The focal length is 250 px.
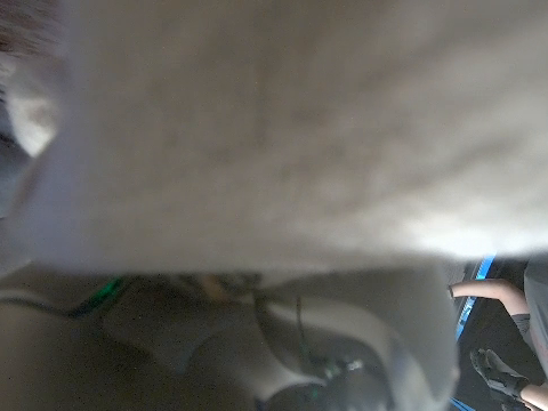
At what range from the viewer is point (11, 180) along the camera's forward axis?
37.7cm

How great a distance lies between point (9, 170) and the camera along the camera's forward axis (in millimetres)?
375

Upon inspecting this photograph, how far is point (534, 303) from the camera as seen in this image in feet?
3.427

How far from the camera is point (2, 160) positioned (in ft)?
1.214

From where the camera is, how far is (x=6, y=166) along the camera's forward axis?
1.223 ft

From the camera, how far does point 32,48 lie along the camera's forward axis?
14.49 inches

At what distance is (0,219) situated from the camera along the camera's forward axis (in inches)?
15.00

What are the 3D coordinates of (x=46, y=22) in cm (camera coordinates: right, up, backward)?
(-34.1, 25.3, -37.5)

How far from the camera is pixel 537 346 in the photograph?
1080 millimetres

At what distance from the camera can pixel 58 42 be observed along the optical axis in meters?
0.386
